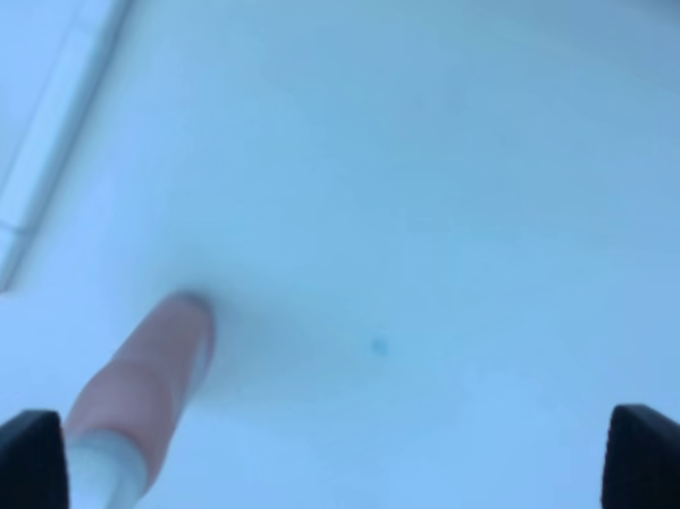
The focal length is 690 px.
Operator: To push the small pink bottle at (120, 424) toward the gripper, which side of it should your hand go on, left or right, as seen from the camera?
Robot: left
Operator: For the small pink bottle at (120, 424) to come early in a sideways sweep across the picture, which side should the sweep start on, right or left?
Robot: left
